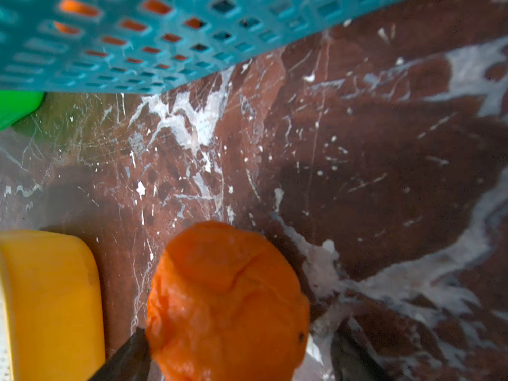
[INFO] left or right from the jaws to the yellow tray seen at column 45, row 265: left
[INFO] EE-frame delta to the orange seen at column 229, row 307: left 0.004 metres, up 0.023 metres and back 0.006 metres
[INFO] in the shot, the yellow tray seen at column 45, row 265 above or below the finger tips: above
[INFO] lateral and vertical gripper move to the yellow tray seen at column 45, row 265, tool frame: left 0.149 metres and down 0.029 metres
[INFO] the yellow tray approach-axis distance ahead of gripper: 0.074 metres
